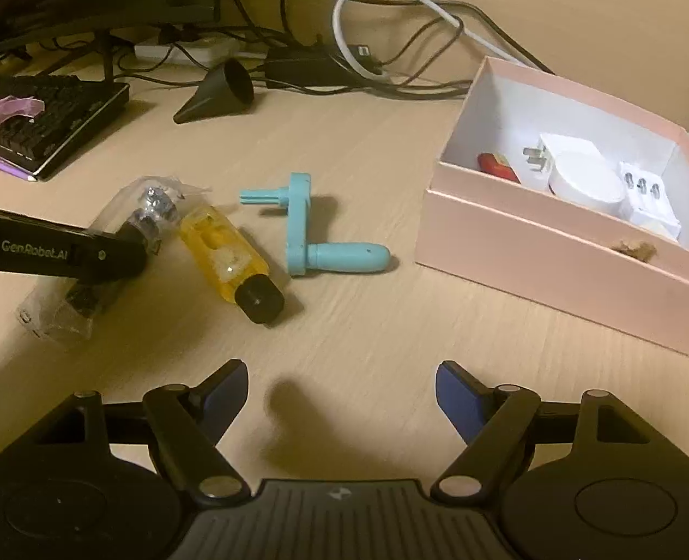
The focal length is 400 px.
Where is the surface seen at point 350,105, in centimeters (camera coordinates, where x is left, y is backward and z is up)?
(-0.6, -35.8, 16.5)

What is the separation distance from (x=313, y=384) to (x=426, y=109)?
289mm

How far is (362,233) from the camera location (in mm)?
238

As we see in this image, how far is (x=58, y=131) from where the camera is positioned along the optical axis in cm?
29.9

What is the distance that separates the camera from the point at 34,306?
182 mm

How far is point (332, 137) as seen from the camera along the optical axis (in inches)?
12.40

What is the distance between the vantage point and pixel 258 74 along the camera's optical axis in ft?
1.361

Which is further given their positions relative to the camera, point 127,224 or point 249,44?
point 249,44

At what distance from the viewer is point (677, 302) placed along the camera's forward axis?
15.9 centimetres

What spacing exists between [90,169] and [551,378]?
1.226 feet

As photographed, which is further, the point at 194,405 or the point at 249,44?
the point at 249,44

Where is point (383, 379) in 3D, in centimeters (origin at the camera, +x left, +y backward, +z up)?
(-1.7, -17.5, -4.4)

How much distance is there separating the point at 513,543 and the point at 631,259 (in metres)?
0.168

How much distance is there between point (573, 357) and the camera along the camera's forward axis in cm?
18.0

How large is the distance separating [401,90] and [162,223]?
0.278 metres

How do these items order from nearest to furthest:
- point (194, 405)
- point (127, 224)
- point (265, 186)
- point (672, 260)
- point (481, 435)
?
point (481, 435)
point (194, 405)
point (672, 260)
point (127, 224)
point (265, 186)

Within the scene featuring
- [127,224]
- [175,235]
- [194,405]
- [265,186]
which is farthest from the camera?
[265,186]

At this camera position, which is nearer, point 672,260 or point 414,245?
point 672,260

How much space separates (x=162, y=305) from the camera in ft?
0.660

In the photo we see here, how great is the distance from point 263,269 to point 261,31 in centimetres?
36.6

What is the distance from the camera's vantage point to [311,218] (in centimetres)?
24.7

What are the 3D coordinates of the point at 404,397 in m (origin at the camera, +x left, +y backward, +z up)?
(-0.026, -0.169, -0.051)

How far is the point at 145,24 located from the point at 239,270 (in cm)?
34.4
